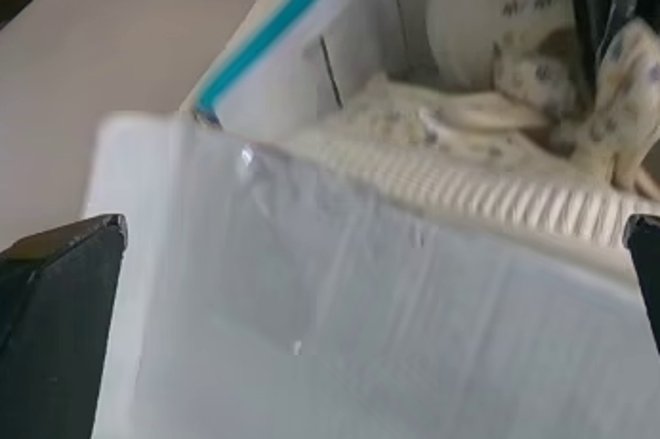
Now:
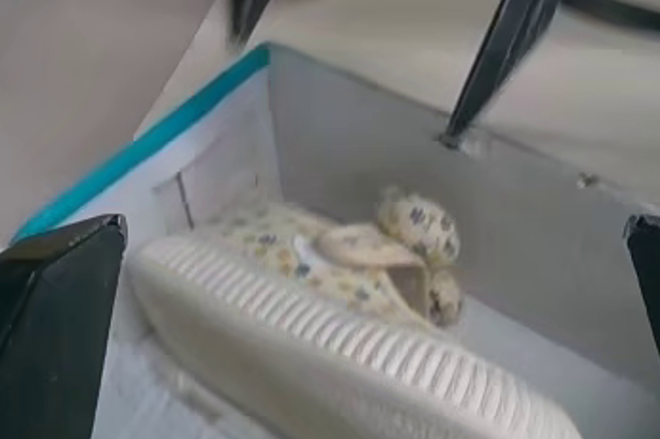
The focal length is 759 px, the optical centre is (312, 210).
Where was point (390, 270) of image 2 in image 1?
moved
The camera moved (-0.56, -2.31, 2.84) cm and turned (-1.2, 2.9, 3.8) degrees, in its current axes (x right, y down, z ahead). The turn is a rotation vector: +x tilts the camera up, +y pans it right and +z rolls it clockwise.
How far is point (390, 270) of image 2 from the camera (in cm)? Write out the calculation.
In image 1: it moved, so can't triangulate
Depth by eye ~ 25.1 cm
